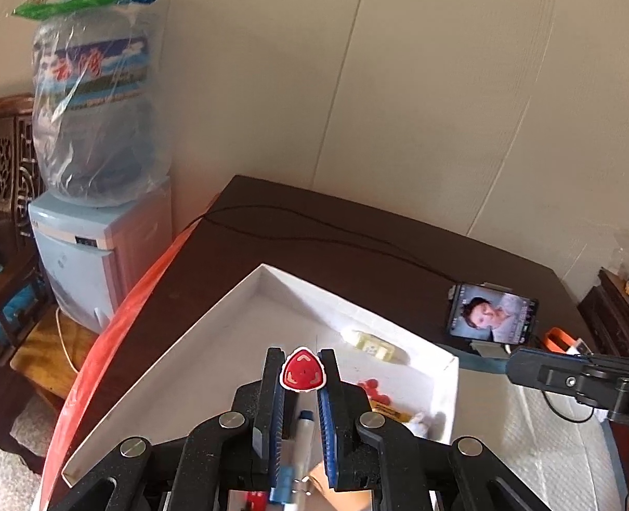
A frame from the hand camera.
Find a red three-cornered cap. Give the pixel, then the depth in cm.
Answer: (302,371), 9.7 centimetres
